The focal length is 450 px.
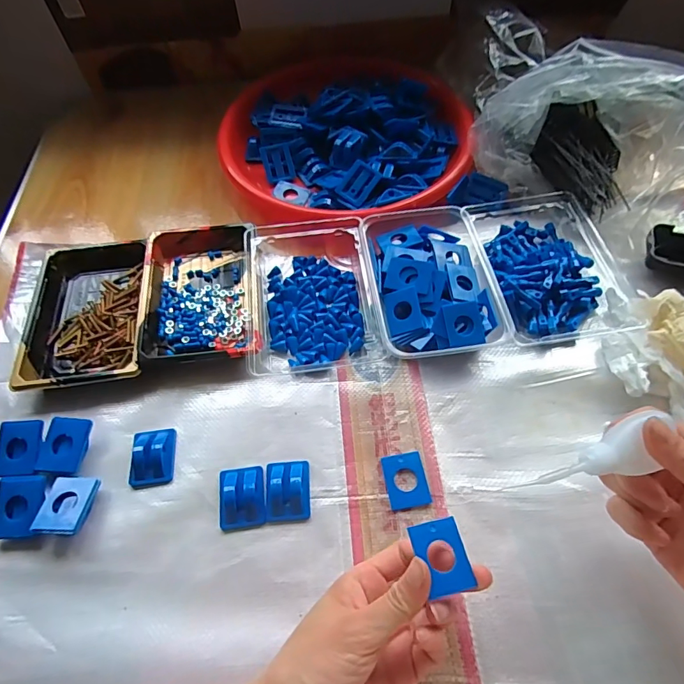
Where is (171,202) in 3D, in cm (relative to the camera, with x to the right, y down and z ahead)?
(-20.4, -16.7, 54.0)

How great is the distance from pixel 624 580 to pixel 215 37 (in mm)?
767

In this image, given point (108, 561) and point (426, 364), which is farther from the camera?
point (426, 364)

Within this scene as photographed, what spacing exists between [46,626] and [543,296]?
470mm

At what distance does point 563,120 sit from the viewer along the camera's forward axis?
501mm

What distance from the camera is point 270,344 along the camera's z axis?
424 millimetres

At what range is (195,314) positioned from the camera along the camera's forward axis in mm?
441

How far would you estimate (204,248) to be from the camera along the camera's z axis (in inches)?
19.33

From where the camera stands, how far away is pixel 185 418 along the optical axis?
0.393m

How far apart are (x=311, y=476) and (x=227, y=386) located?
11.1 centimetres

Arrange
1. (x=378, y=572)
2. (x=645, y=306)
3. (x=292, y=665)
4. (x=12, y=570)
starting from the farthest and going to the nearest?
(x=645, y=306), (x=12, y=570), (x=378, y=572), (x=292, y=665)

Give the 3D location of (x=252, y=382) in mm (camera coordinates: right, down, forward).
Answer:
(-80, 36, 405)

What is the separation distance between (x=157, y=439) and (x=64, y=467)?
7.4cm

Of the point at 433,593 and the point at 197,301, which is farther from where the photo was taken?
the point at 197,301

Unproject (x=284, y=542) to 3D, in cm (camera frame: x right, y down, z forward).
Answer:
(-4.3, 14.9, 33.7)

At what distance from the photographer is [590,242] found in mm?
448

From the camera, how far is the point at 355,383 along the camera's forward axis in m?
0.404

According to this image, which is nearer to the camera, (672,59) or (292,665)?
(292,665)

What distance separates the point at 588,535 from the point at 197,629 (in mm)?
286

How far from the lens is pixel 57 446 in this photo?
1.205ft

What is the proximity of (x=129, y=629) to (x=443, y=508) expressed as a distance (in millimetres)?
236

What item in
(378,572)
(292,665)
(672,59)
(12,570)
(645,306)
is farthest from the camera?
(672,59)

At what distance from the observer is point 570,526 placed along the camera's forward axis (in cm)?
33.4
